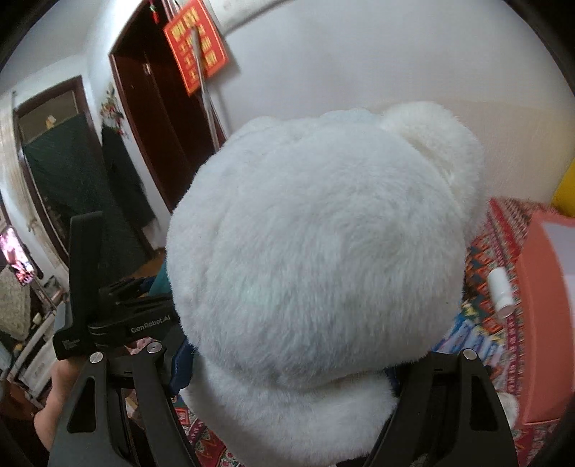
the surface at (334, 45) distance to camera (mm):
470
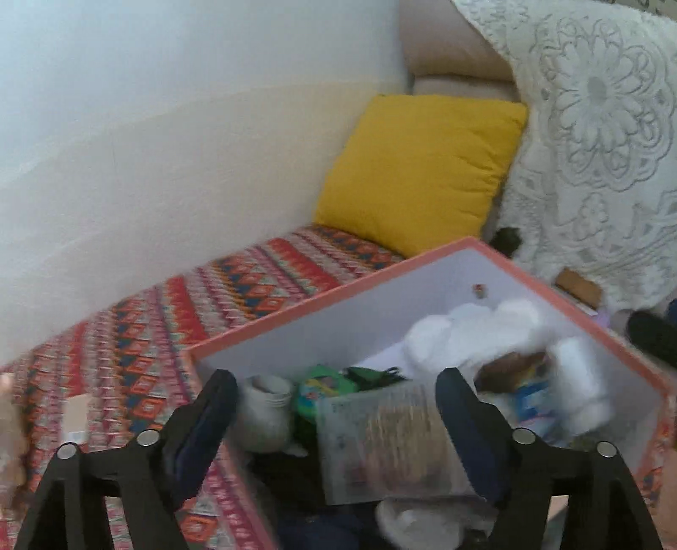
the surface at (451, 533) distance to camera (mm):
147
